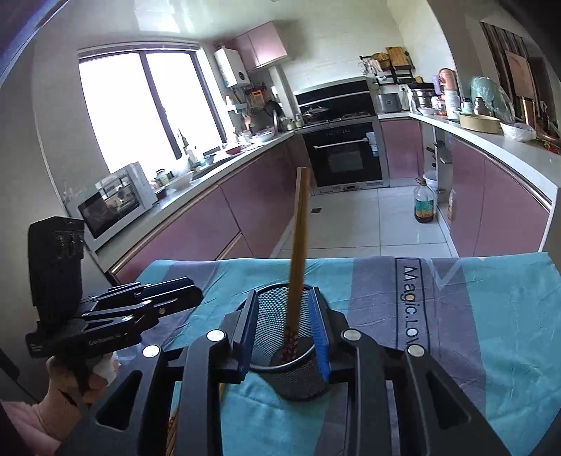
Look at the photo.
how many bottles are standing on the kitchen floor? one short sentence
There is one bottle on the floor.

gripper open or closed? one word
Open

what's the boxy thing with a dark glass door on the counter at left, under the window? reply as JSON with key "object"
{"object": "microwave"}

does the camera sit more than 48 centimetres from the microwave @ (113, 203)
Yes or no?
yes

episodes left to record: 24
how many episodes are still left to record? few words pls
24 episodes left

